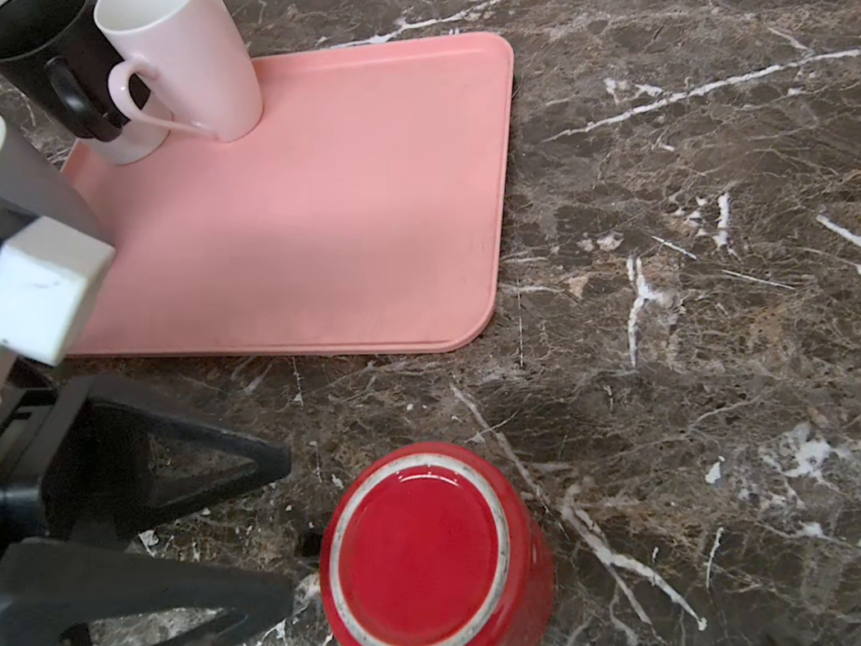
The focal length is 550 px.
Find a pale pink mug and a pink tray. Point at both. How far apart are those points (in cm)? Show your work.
Pale pink mug: at (165, 23), depth ≈ 36.3 cm
Pink tray: at (303, 239), depth ≈ 39.6 cm
Offset in the image plane ≈ 15.0 cm
Depth offset = 39.6 − 36.3 = 3.3 cm
Straight-line distance = √(offset in the image plane² + depth offset²) = √(15.0² + 3.3²) = 15.4 cm
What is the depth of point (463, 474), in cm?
21.3
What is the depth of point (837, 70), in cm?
38.1
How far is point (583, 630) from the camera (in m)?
0.261
